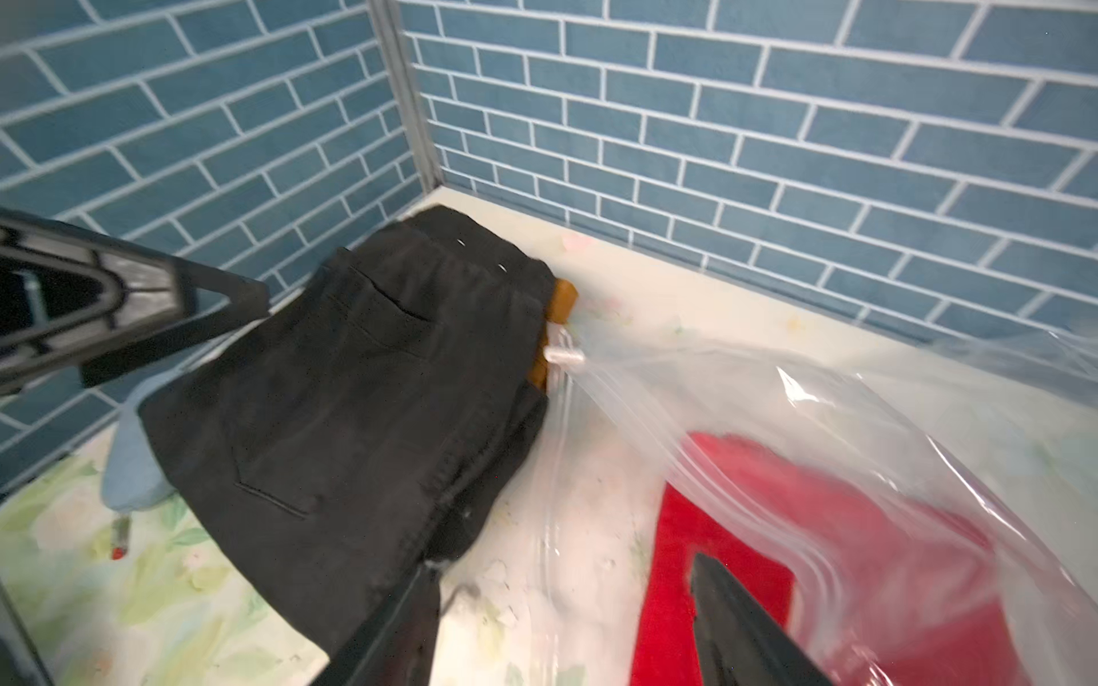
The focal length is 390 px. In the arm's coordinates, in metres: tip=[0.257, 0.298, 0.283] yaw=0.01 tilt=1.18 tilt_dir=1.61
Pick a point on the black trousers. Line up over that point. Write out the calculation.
Black trousers: pixel (341, 444)
Going straight down, the gripper lands at: (575, 670)
Error right in the image ≈ -0.160 m
Error up in the image ≈ 0.108 m
Image right, in the arm's axes = (cos(yaw), sin(yaw)) = (cos(0.01), sin(0.01)) = (1.000, 0.010)
Image up, in the arm's axes = (-sin(yaw), cos(yaw)) = (-0.010, 1.000)
Move = error right × image right + error up × image up = -0.160 × (1.000, 0.010) + 0.108 × (-0.010, 1.000) = (-0.161, 0.106) m
Target = tip + move = (0.257, 0.298) + (-0.161, 0.106) = (0.096, 0.404) m
Length of the move = √((-0.161)² + 0.106²) = 0.193 m
Lined up before moving (within 0.02 m)? 0.193 ≥ 0.02, so no
